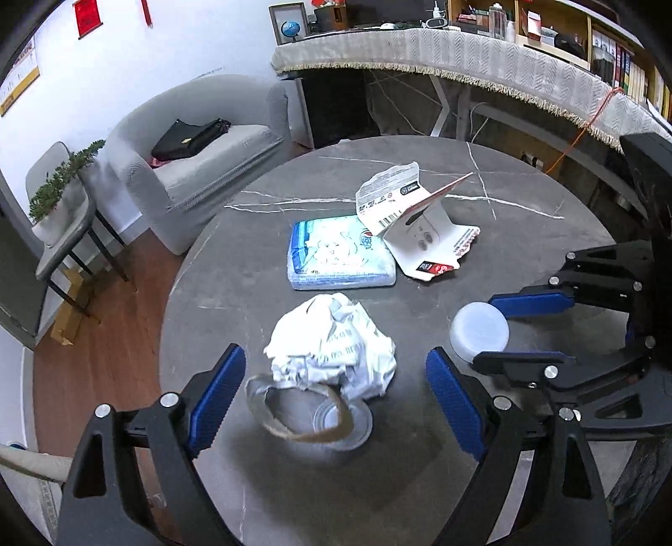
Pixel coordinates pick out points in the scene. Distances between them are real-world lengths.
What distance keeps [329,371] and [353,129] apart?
1.734m

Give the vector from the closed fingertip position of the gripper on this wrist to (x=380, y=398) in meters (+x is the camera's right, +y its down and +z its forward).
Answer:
(0.027, 0.033, 0.003)

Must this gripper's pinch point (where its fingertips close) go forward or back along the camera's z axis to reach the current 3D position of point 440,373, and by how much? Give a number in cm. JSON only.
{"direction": "back", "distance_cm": 3.0}

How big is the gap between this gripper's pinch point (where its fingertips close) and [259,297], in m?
0.081

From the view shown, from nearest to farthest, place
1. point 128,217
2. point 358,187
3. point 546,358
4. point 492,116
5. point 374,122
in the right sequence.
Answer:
point 546,358, point 358,187, point 492,116, point 128,217, point 374,122

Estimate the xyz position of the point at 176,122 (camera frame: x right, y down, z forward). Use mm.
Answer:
(-777, -768, 926)

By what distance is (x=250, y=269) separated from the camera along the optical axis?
0.204 m

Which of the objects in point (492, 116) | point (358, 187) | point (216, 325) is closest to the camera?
point (216, 325)

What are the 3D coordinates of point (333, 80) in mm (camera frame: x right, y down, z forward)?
(-2, -1148, 1180)

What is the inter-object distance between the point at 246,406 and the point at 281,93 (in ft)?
3.427

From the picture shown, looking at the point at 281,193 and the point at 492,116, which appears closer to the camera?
the point at 281,193

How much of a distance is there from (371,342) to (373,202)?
111 millimetres

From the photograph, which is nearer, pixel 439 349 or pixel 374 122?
pixel 439 349

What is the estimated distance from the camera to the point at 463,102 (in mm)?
839

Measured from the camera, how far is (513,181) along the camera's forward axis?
24.0cm

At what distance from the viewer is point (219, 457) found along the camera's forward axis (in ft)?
0.387

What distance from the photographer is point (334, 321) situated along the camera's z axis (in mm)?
118

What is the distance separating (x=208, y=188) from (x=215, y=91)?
55.9cm

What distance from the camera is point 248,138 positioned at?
84.9cm

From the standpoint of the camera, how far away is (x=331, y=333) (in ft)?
0.367

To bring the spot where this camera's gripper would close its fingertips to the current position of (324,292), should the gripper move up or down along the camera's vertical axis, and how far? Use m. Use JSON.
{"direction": "up", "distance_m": 0.025}

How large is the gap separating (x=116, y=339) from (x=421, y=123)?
1.900 meters

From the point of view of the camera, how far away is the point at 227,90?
0.856 meters

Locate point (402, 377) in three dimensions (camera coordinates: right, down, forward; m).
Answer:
(0.040, 0.058, 0.139)

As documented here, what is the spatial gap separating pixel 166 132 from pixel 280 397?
4.392ft

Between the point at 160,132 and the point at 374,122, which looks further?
the point at 374,122

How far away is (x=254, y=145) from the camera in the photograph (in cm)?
87.1
